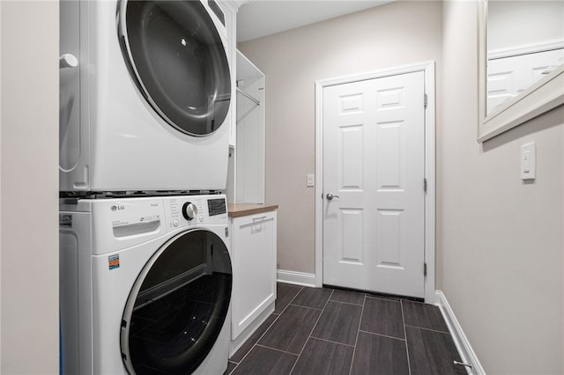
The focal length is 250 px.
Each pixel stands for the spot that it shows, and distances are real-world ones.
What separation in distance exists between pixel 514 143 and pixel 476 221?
1.69ft

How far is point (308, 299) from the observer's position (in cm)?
214

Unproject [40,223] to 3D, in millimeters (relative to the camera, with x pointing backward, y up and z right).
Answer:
(-563, -82, -553)

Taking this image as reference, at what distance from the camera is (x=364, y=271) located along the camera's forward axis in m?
2.26

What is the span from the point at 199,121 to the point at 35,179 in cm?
58

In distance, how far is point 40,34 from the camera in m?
0.56

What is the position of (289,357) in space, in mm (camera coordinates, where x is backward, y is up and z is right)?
(-1392, -966, 42)

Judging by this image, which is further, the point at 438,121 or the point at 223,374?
the point at 438,121

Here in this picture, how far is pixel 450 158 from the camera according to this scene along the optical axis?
1782mm

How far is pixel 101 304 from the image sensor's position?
0.69m

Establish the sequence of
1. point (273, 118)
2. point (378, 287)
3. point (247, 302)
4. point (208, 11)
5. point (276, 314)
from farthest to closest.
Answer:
point (273, 118) → point (378, 287) → point (276, 314) → point (247, 302) → point (208, 11)

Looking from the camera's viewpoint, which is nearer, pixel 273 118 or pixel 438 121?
pixel 438 121

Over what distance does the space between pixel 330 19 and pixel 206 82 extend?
1947 millimetres

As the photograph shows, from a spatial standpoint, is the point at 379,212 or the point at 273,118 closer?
the point at 379,212

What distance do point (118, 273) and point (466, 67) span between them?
1.96m

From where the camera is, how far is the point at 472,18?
4.40ft

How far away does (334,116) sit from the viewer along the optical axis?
2.38 m

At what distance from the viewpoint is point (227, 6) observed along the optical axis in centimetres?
173

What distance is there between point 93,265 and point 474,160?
66.4 inches

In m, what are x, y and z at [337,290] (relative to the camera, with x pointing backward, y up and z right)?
(-2.33, -0.98, 0.52)

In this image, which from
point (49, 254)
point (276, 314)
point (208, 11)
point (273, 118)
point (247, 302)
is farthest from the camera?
point (273, 118)

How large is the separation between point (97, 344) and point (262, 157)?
2127 millimetres

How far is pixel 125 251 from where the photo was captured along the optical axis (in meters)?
0.75
